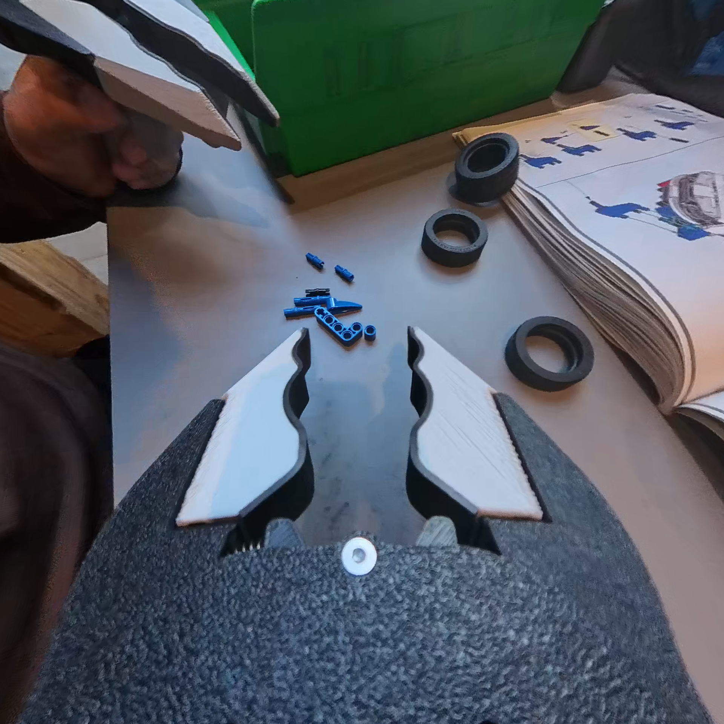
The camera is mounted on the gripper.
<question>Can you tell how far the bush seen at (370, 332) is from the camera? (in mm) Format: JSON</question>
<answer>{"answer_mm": 189}</answer>
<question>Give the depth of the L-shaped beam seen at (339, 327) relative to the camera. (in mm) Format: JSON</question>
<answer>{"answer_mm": 189}</answer>
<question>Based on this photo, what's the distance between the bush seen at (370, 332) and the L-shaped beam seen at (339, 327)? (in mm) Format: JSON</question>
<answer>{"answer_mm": 20}</answer>
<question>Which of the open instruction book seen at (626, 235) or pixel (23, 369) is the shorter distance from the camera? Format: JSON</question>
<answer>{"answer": "open instruction book seen at (626, 235)"}</answer>
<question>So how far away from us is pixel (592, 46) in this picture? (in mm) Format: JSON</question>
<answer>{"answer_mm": 264}</answer>
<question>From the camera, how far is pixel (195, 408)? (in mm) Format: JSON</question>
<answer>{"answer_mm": 173}</answer>
